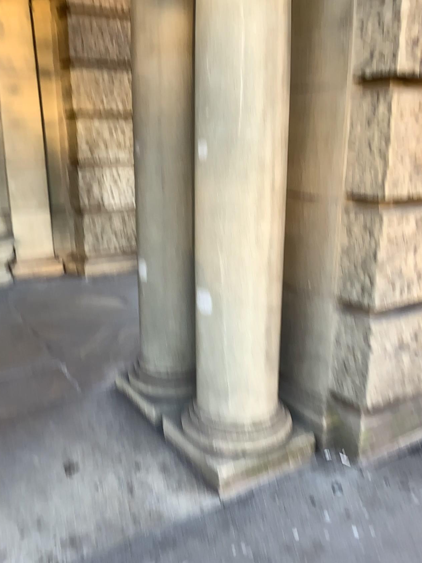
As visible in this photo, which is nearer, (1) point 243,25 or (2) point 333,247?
(1) point 243,25

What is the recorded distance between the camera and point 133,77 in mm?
2673

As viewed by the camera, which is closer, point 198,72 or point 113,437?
point 198,72

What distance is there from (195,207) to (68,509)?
142 centimetres

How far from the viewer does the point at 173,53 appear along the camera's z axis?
2645 mm

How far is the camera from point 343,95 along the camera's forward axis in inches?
93.2

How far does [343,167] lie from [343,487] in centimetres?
146

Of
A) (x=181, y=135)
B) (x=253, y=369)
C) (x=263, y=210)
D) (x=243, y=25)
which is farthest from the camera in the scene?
(x=181, y=135)

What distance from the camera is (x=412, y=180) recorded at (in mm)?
2384

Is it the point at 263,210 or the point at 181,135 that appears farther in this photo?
the point at 181,135

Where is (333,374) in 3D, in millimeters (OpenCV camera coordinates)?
(631, 481, 2739)

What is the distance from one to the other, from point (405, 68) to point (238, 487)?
6.51 ft

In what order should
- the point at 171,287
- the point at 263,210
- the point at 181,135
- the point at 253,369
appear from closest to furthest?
the point at 263,210 < the point at 253,369 < the point at 181,135 < the point at 171,287

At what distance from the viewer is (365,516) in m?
2.25

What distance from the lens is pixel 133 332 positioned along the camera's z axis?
417cm

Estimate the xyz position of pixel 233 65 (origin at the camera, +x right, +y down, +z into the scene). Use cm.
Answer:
(9, -86, 211)

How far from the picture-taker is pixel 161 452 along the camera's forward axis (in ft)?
8.80

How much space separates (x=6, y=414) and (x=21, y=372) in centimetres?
54

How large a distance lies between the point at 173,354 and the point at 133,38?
171 centimetres

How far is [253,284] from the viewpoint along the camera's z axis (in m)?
2.37

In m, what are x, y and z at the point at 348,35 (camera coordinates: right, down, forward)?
(0.60, -1.07, 2.30)

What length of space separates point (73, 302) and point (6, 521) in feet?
9.45

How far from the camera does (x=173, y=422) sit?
2756mm
